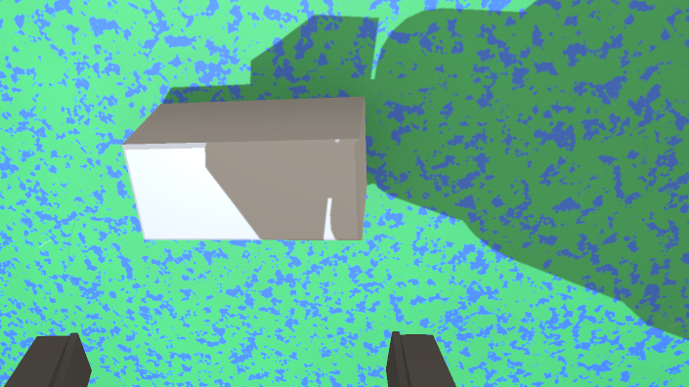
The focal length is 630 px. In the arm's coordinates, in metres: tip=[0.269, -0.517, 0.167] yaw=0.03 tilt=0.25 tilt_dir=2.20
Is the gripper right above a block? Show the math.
Block: pixel (251, 170)
Spot straight below the gripper: (290, 185)
Error right in the image ~ -0.012 m
Error up in the image ~ 0.004 m
Image right, in the arm's axes = (cos(yaw), sin(yaw)) = (cos(0.03), sin(0.03)) = (1.000, 0.030)
Image up, in the arm's axes = (-sin(yaw), cos(yaw)) = (-0.030, 1.000)
Move = error right * image right + error up * image up = -0.012 * (1.000, 0.030) + 0.004 * (-0.030, 1.000) = (-0.012, 0.004) m
Target = tip + move = (0.269, -0.517) + (-0.012, 0.004) = (0.257, -0.513) m
Distance to move = sqrt((-0.012)**2 + 0.004**2) = 0.013 m
Lined up (within 0.02 m)? 0.013 < 0.02, so yes
